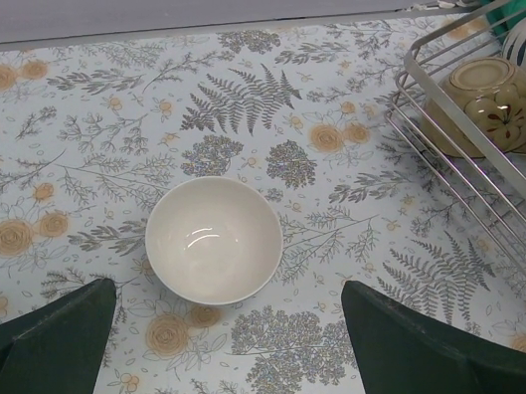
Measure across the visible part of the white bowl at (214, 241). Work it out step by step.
True size ~ 11.8 cm
Edges: (145, 241), (282, 241)
Apparent size = 282 - 145 = 137 px
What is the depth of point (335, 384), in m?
0.36
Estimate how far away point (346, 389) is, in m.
0.36
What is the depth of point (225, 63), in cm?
48.6
